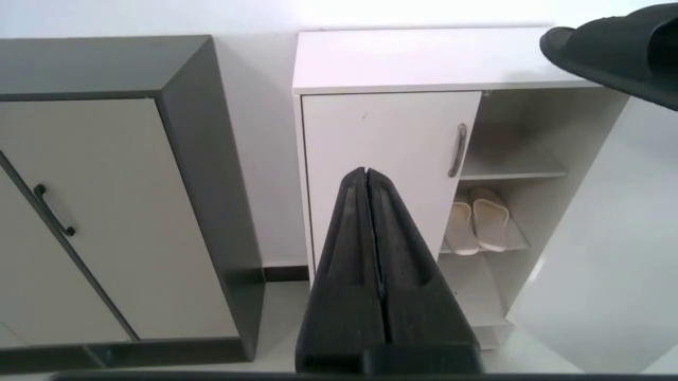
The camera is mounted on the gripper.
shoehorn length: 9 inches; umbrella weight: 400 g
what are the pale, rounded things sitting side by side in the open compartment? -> a pair of slippers
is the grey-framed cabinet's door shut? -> yes, it's shut
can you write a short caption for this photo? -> a dark gripper points toward two cabinets standing against a pale wall.
I want to know how far the spot at pixel (79, 108) is from the camera. (Unit: centimeters) Round it. Leave out the unit. -> 45
In this picture, how far from the camera is the shelf @ (519, 167) in centimeters? Round it. Leave out the unit. -> 66
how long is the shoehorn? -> the shoehorn is 9 inches long.
